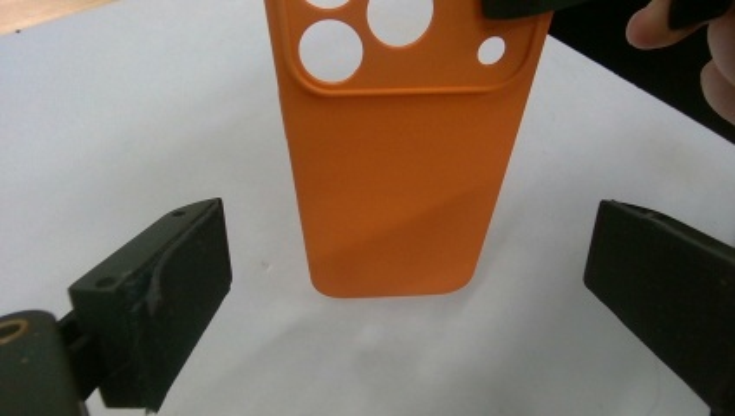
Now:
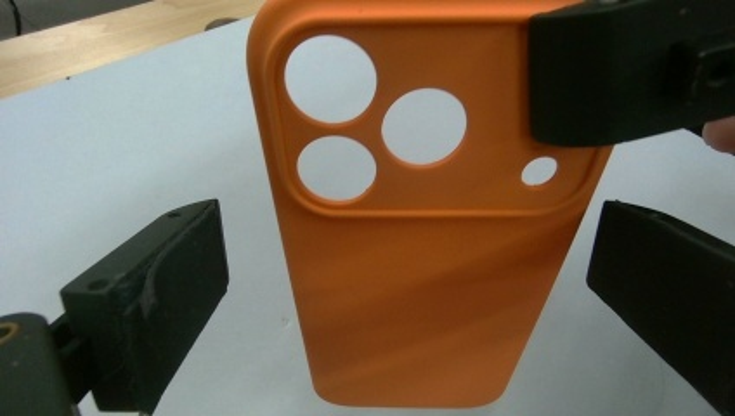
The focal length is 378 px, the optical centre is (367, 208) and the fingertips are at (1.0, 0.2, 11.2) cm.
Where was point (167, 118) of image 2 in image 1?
[133, 74]
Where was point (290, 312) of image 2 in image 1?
[270, 255]
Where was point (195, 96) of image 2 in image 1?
[160, 52]
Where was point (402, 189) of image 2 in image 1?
[384, 69]
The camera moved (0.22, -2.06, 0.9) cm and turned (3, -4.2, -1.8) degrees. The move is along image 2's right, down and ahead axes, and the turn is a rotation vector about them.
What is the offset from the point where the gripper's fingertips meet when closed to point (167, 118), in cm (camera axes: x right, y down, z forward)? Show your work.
Same point in image 1: (133, 74)
Lens distortion: small
Corrected for the turn = (133, 74) rotated by (-3, 4.2, 1.8) degrees = (177, 94)
Parallax in y = 94 - 118 = -24 px
Pixels from centre = 94 - 208 = -114 px
Depth = (focal length · move down - pixels from centre · move ahead) / parallax = (378 · (-2.06) - (-114) · 0.9) / (-24) = (-778.68 - (-102.6)) / (-24) = -676.08 / (-24) = 28.2 cm
Right of the camera ≈ -15.1 cm
Down from the camera ≈ -6.8 cm
From the fingertips = (right, down, depth) - fingertips = (-15.1, -6.8, 28.2) - (1.0, 0.2, 11.2) = (-16.1, -7.0, 17.0) cm
Between the fingers? no
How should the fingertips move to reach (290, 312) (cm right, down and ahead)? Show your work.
Same point in image 1: (270, 255)
Lens distortion: small
Corrected for the turn = (270, 255) rotated by (-3, 4.2, 1.8) degrees = (297, 272)
Parallax in y = 272 - 312 = -40 px
Pixels from centre = 272 - 208 = 64 px
Depth = (focal length · move down - pixels from centre · move ahead) / parallax = (378 · (-2.06) - 64 · 0.9) / (-40) = (-778.68 - 57.6) / (-40) = -836.28 / (-40) = 20.9 cm
Right of the camera = (x - centre x) · depth / focal length = (290 - 367) · 20.9 / 378 = -4.3 cm
Down from the camera = (y - centre y) · depth / focal length = (312 - 208) · 20.9 / 378 = 5.8 cm
From the fingertips = (right, down, depth) - fingertips = (-4.3, 5.8, 20.9) - (1.0, 0.2, 11.2) = (-5.3, 5.6, 9.7) cm
Between the fingers? no
